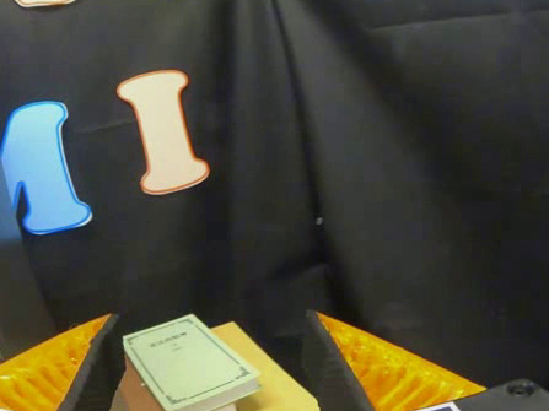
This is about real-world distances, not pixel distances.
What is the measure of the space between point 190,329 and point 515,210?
678mm

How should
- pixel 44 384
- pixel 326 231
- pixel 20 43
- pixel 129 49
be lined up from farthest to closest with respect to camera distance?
1. pixel 326 231
2. pixel 129 49
3. pixel 20 43
4. pixel 44 384

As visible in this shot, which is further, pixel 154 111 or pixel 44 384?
pixel 154 111

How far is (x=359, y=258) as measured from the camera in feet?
2.983

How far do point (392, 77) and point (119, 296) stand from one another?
79.7 centimetres

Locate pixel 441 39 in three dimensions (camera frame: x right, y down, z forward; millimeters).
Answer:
(354, -362, 683)

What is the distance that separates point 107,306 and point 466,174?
0.819 m

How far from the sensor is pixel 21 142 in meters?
0.637

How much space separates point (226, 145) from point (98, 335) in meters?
0.798

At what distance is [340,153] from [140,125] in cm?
44.6

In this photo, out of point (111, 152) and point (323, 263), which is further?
point (323, 263)

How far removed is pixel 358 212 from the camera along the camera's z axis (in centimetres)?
88.9

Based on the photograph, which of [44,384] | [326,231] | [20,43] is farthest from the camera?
[326,231]

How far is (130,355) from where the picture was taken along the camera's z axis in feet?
2.020

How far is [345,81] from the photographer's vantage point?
826 millimetres

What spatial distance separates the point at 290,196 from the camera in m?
0.924

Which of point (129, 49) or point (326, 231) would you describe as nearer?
point (129, 49)

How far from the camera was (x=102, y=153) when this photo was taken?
0.744m

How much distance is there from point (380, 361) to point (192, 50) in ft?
2.843

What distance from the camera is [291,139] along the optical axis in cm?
90.1

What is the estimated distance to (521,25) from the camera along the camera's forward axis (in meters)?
0.575

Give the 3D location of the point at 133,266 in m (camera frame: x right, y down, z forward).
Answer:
(-0.302, 0.158, 0.811)

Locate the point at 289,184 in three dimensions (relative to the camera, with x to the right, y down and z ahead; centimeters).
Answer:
(3.5, -5.4, 92.0)
